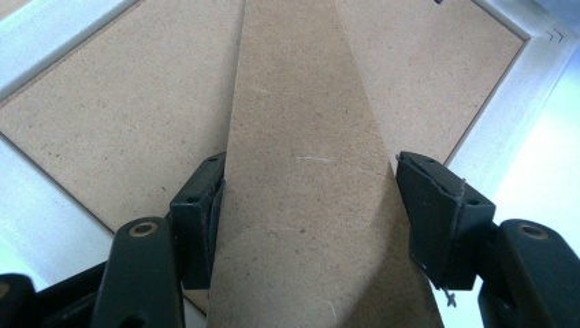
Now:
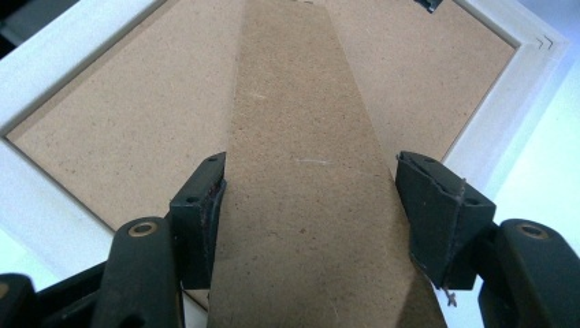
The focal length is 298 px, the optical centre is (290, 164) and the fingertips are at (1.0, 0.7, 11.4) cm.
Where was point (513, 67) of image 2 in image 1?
[524, 59]
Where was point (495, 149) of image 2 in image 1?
[509, 142]
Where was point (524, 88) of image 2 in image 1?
[536, 80]
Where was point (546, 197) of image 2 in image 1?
[550, 198]
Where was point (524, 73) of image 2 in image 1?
[535, 65]
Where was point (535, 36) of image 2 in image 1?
[545, 29]
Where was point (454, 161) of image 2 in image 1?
[466, 154]
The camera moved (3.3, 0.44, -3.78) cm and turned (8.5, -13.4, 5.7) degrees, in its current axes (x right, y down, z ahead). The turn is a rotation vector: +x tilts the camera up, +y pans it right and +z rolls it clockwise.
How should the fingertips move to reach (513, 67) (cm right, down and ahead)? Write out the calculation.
Match in image 1: (524, 59)
Lens distortion: small
With the camera's turn undone = (524, 59) rotated by (-8.5, 13.4, -5.7) degrees = (633, 57)
Parallax in x = 633 - 513 = 120 px
Pixels from centre = 633 - 290 = 343 px
Depth = (focal length · move right - pixels from centre · move ahead) / parallax = (298 · 3.3 - 343 · (-3.78)) / 120 = (983.4 - (-1296.54)) / 120 = 2279.94 / 120 = 19.0 cm
Right of the camera ≈ 14.4 cm
Down from the camera ≈ -6.3 cm
From the fingertips = (right, down, depth) - fingertips = (14.4, -6.3, 19.0) - (1.0, 0.7, 11.4) = (13.4, -7.0, 7.6) cm
Would closing now pinch that exact spot? no
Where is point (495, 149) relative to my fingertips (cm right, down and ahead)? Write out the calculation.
Match in image 1: (509, 142)
Lens distortion: small
With the camera's turn undone = (509, 142) rotated by (-8.5, 13.4, -5.7) degrees = (637, 156)
Parallax in x = 637 - 495 = 142 px
Pixels from centre = 637 - 290 = 347 px
Depth = (focal length · move right - pixels from centre · move ahead) / parallax = (298 · 3.3 - 347 · (-3.78)) / 142 = (983.4 - (-1311.66)) / 142 = 2295.06 / 142 = 16.2 cm
Right of the camera = (x - centre x) · depth / focal length = (495 - 290) · 16.2 / 298 = 11.1 cm
Down from the camera = (y - centre y) · depth / focal length = (149 - 164) · 16.2 / 298 = -0.8 cm
From the fingertips = (right, down, depth) - fingertips = (11.1, -0.8, 16.2) - (1.0, 0.7, 11.4) = (10.1, -1.5, 4.8) cm
Would closing now pinch that exact spot? no
